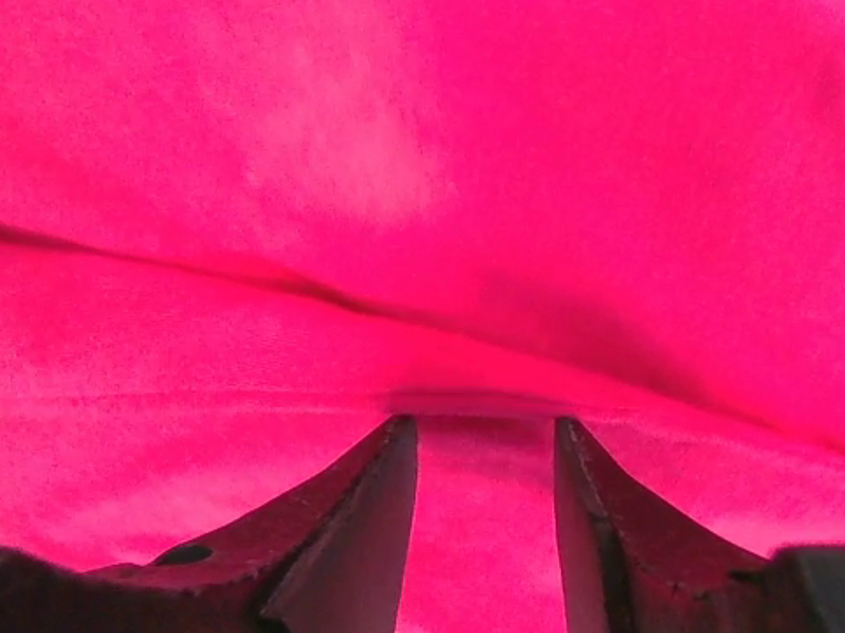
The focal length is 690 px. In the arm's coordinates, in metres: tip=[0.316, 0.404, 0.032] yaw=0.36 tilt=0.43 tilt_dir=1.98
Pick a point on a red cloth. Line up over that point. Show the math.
Red cloth: at (705, 193)
Going straight down, the gripper lands at: (485, 410)
Gap right in the picture ≈ 0.045 m
Gap up in the picture ≈ 0.048 m
Picture right, in the arm's axes = (cos(yaw), sin(yaw)) = (cos(0.36), sin(0.36)) = (0.936, 0.352)
Picture up, in the arm's axes = (-sin(yaw), cos(yaw)) = (-0.352, 0.936)
Move = gap right * picture right + gap up * picture up = 0.045 * (0.936, 0.352) + 0.048 * (-0.352, 0.936) = (0.025, 0.061) m
New position = tip + move = (0.316, 0.404) + (0.025, 0.061) = (0.341, 0.465) m
Distance to move = sqrt(0.025^2 + 0.061^2) = 0.066 m
Lined up before the move (within 0.02 m)? 0.066 >= 0.02, so no
